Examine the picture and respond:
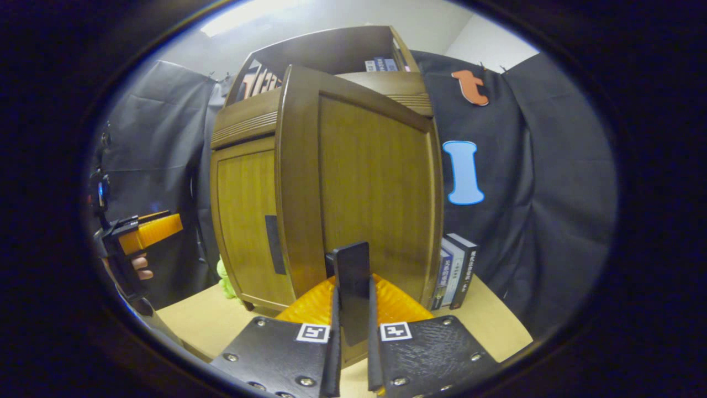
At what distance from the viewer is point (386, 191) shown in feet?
0.722

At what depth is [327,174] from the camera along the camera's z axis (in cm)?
16.8

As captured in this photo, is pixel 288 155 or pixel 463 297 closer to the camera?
pixel 288 155

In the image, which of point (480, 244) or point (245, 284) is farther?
point (480, 244)

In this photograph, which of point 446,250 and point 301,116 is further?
point 446,250

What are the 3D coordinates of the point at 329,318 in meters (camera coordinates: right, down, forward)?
(-0.015, 0.076, 0.081)

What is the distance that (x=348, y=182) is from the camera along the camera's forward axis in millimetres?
185

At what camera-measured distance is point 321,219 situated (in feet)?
0.536

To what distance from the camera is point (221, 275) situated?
1.283 ft

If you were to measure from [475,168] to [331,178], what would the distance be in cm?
70.8

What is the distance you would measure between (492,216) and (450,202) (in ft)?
0.763

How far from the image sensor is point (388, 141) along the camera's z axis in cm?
22.0

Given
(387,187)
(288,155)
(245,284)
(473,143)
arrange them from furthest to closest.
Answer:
(473,143) > (245,284) > (387,187) > (288,155)

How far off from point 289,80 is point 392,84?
0.796 ft

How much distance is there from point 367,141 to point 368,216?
0.331 feet

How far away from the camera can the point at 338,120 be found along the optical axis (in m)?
0.170

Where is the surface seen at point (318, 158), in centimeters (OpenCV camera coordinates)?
(-3.4, -4.7, 15.9)

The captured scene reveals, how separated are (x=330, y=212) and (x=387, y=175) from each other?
0.096 meters

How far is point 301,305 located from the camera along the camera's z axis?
96 millimetres

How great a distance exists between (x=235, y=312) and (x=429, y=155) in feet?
2.372

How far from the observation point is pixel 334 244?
0.173 meters

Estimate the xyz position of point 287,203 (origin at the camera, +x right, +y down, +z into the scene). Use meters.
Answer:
(-0.055, 0.000, 0.138)

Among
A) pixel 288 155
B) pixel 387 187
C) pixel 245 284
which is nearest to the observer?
pixel 288 155
